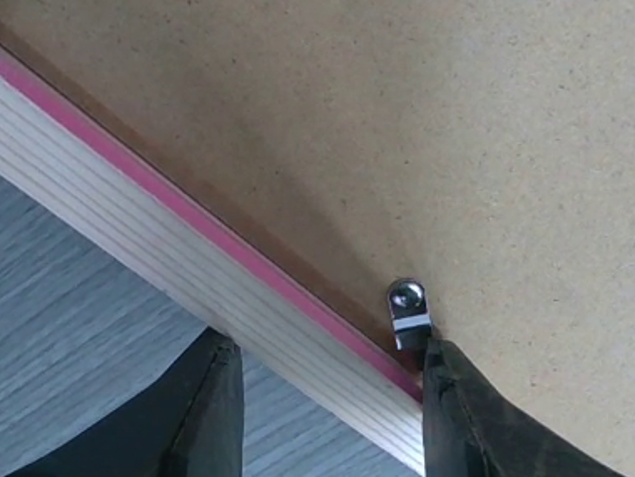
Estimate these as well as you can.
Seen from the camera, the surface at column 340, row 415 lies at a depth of 16.5 cm.
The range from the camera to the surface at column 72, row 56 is 12.8 cm.
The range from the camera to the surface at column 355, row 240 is 14.7 cm.
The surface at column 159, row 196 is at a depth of 13.7 cm.
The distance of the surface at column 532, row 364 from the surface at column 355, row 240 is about 5.4 cm.
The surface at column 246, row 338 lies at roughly 15.4 cm from the camera.
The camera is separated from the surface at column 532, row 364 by 16.4 cm.
